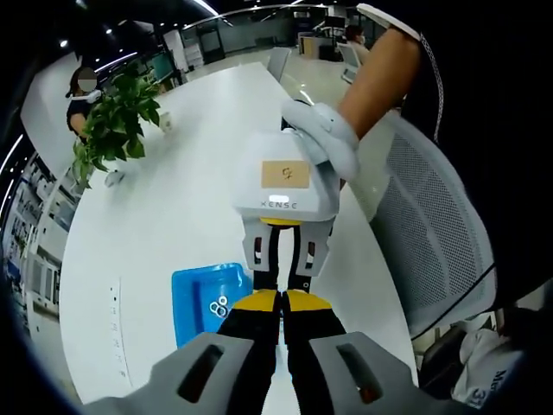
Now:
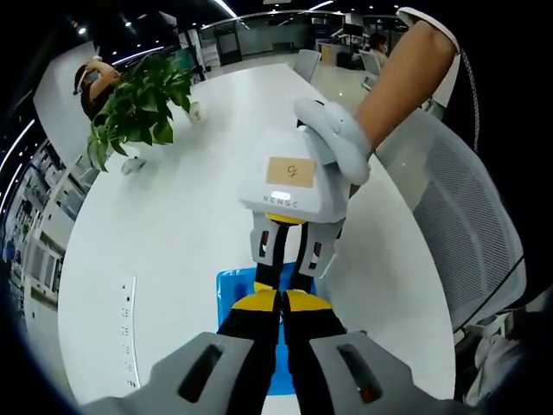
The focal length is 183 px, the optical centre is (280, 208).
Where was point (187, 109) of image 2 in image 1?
[156, 122]
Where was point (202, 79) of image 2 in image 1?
[181, 82]
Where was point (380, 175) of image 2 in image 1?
hidden
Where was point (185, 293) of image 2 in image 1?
[157, 292]
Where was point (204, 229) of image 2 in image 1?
[170, 236]
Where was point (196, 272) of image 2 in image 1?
[165, 274]
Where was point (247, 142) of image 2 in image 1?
[210, 150]
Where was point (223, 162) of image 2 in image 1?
[188, 172]
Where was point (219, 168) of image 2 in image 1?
[184, 178]
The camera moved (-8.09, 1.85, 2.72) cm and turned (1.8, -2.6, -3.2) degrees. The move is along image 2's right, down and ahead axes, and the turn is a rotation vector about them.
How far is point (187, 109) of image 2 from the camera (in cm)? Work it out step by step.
Match in image 1: (156, 122)
Lens distortion: too large to triangulate
Depth ≈ 46.4 cm
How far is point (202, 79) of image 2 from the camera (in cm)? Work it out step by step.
Match in image 1: (181, 82)
Lens distortion: too large to triangulate
Depth ≈ 125.3 cm
